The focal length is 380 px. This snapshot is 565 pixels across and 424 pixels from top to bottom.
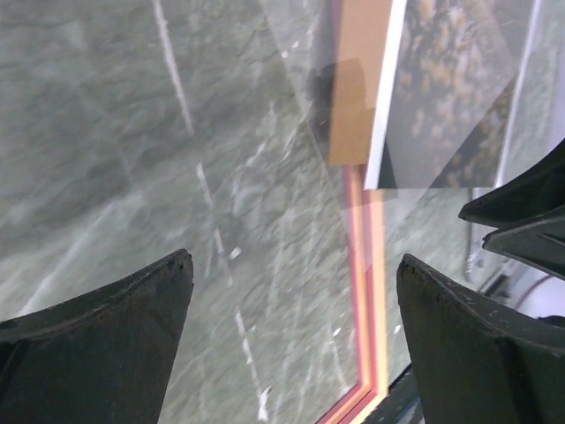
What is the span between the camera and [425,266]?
0.396ft

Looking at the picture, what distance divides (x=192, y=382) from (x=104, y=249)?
0.108 meters

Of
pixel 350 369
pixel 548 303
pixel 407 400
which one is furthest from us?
pixel 548 303

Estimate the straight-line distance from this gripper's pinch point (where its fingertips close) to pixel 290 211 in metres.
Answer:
0.111

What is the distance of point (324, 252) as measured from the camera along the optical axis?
292 mm

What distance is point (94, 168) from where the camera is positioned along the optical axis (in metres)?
0.176

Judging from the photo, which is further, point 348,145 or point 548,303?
point 548,303

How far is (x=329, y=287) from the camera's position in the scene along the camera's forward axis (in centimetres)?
30.7

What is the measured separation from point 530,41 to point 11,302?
556mm

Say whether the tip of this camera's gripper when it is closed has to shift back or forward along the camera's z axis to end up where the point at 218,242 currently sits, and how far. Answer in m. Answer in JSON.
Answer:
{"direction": "forward", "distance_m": 0.079}

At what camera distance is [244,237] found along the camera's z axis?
0.240m

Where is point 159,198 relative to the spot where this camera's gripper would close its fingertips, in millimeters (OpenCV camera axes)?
(-67, -25, 49)

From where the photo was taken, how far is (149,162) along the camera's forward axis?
191 mm

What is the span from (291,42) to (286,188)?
0.291 ft

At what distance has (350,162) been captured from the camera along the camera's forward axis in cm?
24.7

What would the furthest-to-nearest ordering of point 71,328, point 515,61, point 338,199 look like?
point 515,61
point 338,199
point 71,328

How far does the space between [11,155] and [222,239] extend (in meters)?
0.109

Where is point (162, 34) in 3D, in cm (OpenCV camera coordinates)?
(-5.5, -8.2, 18.0)

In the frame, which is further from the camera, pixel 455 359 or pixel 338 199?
pixel 338 199

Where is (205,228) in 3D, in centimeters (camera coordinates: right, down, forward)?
(-4.3, 0.9, 22.0)

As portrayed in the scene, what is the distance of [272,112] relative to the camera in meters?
0.230

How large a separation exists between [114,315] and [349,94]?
18.6 centimetres

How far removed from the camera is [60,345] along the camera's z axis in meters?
0.073

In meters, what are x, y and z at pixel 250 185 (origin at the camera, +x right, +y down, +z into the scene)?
(-0.019, -0.016, 0.233)

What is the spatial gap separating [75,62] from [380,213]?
217 millimetres

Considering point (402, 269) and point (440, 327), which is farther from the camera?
point (402, 269)

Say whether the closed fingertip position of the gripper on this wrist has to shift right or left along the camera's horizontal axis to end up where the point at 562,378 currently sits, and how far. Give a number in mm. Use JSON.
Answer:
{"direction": "right", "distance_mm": 34}
